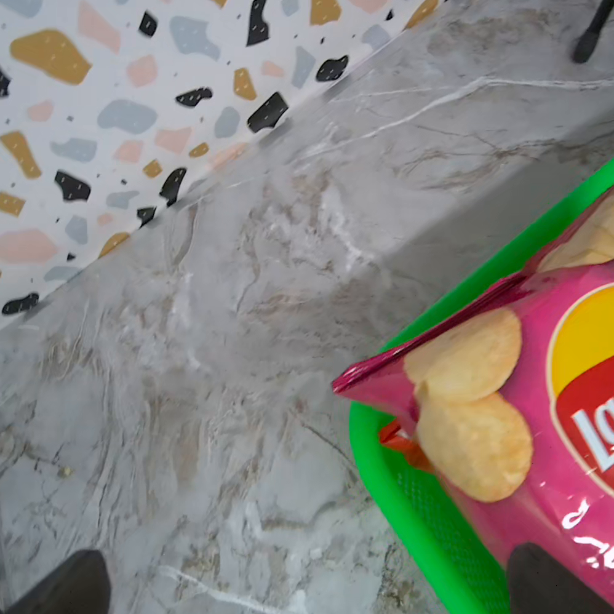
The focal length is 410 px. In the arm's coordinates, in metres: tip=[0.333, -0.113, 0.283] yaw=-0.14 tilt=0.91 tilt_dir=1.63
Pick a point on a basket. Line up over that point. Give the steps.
Basket: pixel (462, 572)
Going straight down, the gripper lands at: (387, 536)
Error right in the image ≈ 0.050 m
Error up in the image ≈ -0.015 m
Image right, in the arm's axes = (cos(yaw), sin(yaw)) = (cos(-0.14), sin(-0.14)) = (0.990, -0.140)
Image up, in the arm's axes = (-sin(yaw), cos(yaw)) = (0.140, 0.990)
Move = error right · image right + error up · image up = 0.050 · (0.990, -0.140) + (-0.015) · (0.140, 0.990) = (0.047, -0.022) m
New position = tip + move = (0.333, -0.113) + (0.047, -0.022) = (0.380, -0.135) m
Length of the move = √(0.047² + (-0.022)²) = 0.052 m
Lined up before moving (within 0.02 m)? 0.052 ≥ 0.02, so no
